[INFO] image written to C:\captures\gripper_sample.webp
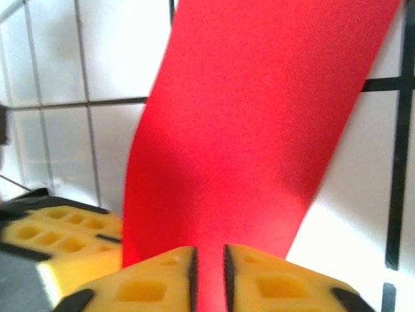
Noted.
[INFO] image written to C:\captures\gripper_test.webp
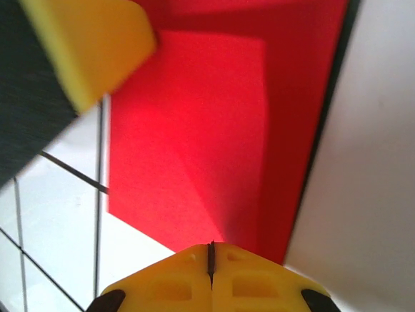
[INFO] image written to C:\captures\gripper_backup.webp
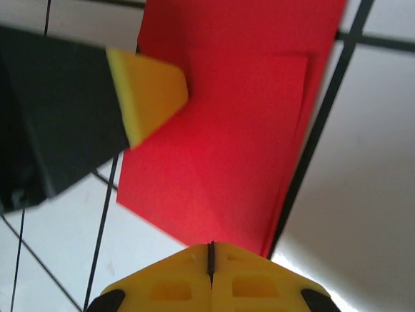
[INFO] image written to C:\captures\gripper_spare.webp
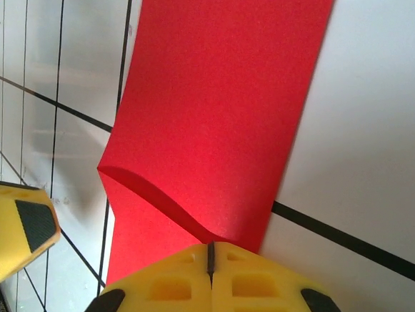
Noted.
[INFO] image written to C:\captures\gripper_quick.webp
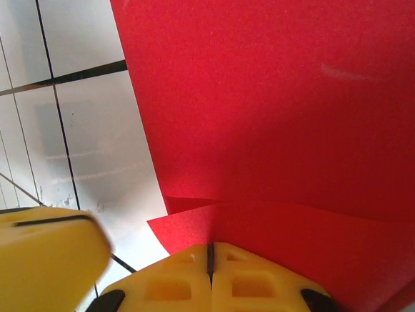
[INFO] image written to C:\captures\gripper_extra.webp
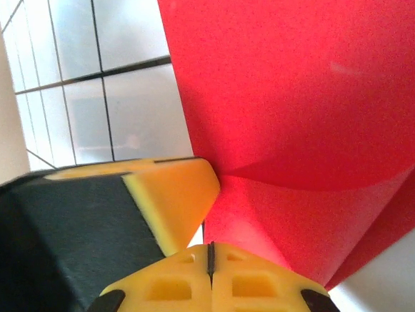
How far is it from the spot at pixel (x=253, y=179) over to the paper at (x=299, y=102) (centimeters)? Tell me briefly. Approximately 3.4 cm.
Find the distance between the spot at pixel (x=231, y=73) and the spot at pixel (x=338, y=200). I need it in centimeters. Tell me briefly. Straight line: 5.6 cm.
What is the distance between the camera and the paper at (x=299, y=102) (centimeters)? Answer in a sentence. I'd estimate 8.6 cm.
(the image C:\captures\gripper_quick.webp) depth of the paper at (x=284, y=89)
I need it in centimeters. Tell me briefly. Depth: 6.4 cm.
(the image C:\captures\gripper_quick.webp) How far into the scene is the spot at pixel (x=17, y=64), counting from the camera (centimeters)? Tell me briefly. Somewhere near 20.6 cm.
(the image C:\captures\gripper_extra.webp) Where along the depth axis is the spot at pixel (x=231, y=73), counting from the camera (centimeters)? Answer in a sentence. That's 10.4 cm.
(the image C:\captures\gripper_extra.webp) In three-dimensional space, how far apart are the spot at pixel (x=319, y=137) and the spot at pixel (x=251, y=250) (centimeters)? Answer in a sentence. I get 5.6 cm.
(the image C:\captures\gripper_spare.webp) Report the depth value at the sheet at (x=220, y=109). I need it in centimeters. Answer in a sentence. It's roughly 10.7 cm from the lens.
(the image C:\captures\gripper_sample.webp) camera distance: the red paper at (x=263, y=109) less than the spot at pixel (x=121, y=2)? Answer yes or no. yes
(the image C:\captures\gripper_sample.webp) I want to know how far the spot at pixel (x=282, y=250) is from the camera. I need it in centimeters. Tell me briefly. Approximately 12.1 cm.
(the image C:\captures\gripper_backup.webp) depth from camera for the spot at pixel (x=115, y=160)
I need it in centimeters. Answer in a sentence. I'd say 16.4 cm.
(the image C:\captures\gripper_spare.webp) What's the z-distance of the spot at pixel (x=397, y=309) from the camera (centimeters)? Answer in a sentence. I'd say 7.0 cm.
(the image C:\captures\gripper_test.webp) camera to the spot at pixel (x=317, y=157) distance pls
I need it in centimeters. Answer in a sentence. That's 8.4 cm.
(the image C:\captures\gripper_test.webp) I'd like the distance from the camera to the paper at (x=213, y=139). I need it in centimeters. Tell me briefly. Looks like 10.4 cm.
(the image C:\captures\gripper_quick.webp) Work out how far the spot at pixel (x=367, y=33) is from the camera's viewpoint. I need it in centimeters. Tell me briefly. Looks like 5.0 cm.
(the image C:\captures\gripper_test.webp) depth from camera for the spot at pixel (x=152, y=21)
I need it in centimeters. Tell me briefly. Estimated at 10.9 cm.
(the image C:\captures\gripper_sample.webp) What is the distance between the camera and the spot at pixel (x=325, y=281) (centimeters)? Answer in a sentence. I'd say 6.6 cm.
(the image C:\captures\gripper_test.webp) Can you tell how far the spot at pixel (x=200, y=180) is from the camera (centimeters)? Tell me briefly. Looks like 11.1 cm.
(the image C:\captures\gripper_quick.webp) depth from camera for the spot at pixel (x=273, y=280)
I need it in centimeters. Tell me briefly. Close to 6.9 cm.
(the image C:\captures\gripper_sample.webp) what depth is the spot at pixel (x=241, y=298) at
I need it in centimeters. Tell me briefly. Depth: 6.1 cm.
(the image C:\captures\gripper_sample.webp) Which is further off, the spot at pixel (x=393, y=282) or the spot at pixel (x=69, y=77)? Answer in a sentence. The spot at pixel (x=69, y=77) is deeper.
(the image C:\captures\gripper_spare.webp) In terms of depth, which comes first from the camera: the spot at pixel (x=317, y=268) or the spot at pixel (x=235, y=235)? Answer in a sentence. The nearer one is the spot at pixel (x=317, y=268).
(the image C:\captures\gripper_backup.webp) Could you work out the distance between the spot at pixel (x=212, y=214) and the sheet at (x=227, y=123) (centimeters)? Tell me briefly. Just about 4.1 cm.
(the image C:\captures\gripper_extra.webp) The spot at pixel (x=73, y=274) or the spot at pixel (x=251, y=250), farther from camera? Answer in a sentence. The farther one is the spot at pixel (x=251, y=250).
